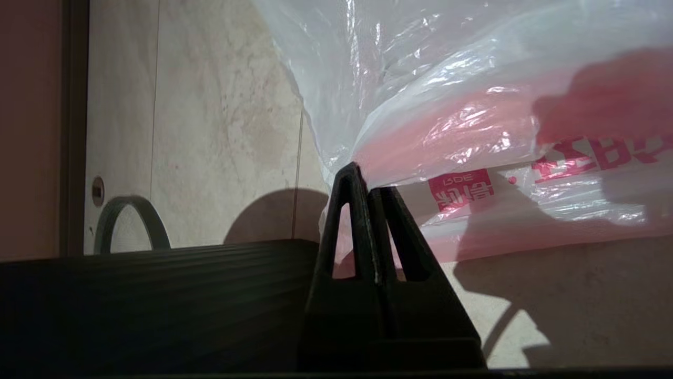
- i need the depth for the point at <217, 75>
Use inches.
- 15.8 inches.
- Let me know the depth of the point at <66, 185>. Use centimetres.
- 68.3 centimetres.
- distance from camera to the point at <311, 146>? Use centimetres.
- 31.4 centimetres.
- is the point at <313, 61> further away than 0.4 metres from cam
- No.
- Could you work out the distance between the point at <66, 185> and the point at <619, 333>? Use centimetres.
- 87.0 centimetres.
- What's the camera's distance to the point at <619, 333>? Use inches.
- 7.0 inches.
